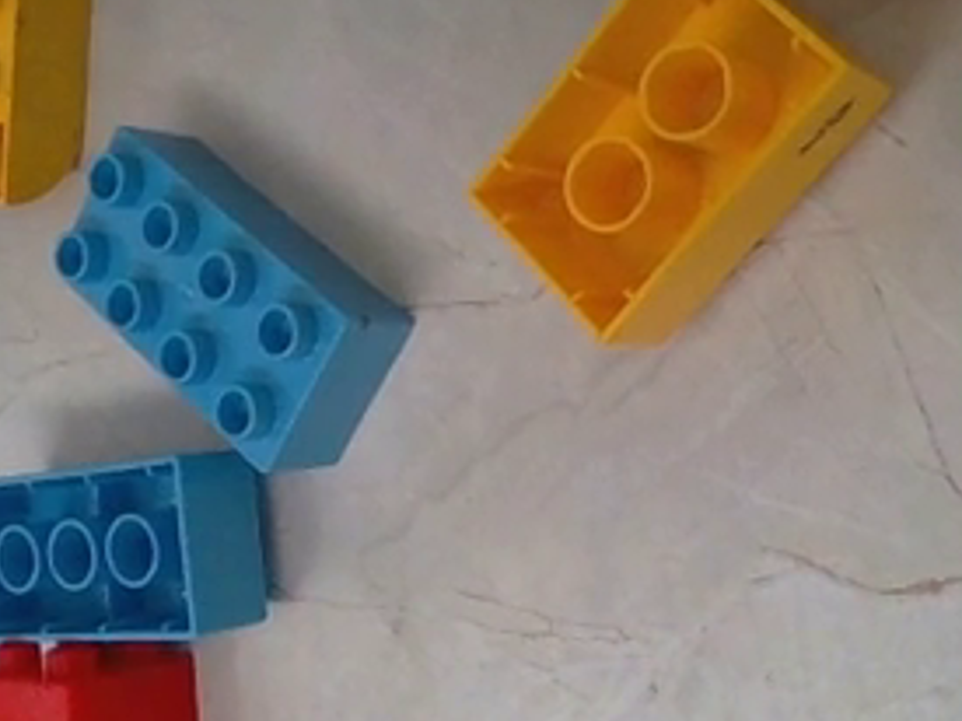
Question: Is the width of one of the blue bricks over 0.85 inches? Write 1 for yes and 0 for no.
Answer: 1

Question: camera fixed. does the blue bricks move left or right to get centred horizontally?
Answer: Right.

